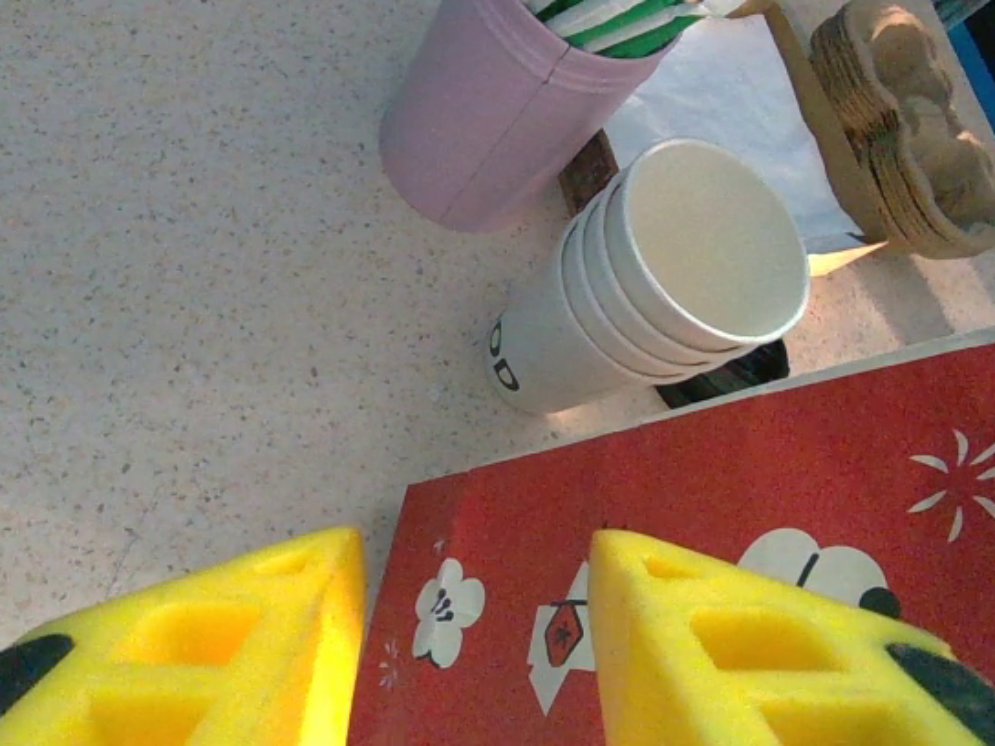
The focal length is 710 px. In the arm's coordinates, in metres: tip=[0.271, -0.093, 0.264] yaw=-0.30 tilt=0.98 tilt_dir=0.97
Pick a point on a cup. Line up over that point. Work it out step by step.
Cup: at (708, 256)
Spot straight below the gripper: (241, 618)
Offset right in the picture ≈ 0.163 m
Offset up in the picture ≈ 0.144 m
Picture right, in the arm's axes = (cos(yaw), sin(yaw)) = (cos(-0.30), sin(-0.30)) = (0.955, -0.296)
Picture up, in the arm's axes = (-sin(yaw), cos(yaw)) = (0.296, 0.955)
Move = offset right × picture right + offset up × picture up = 0.163 × (0.955, -0.296) + 0.144 × (0.296, 0.955) = (0.198, 0.089) m
Target = tip + move = (0.271, -0.093) + (0.198, 0.089) = (0.469, -0.004) m
Distance to move = √(0.198² + 0.089²) = 0.217 m
Lined up before the move (within 0.02 m)? 0.217 ≥ 0.02, so no
